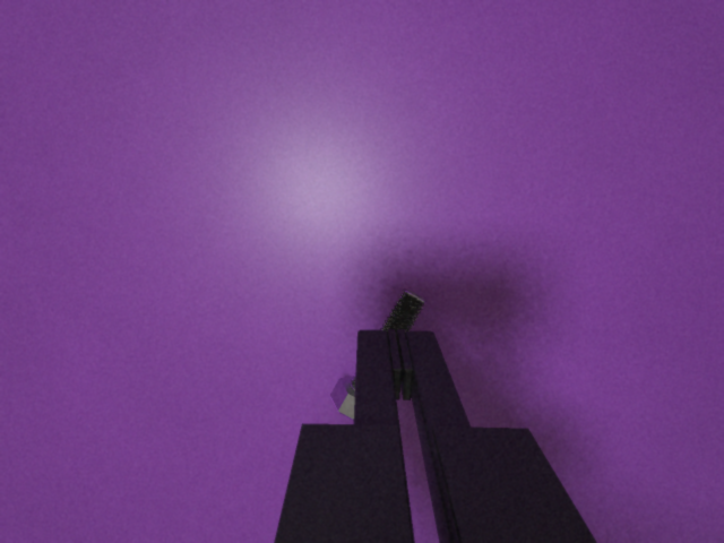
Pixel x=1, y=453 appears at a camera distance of 172 mm.
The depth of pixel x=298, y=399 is 162 mm.
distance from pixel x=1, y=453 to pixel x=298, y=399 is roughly 155 mm
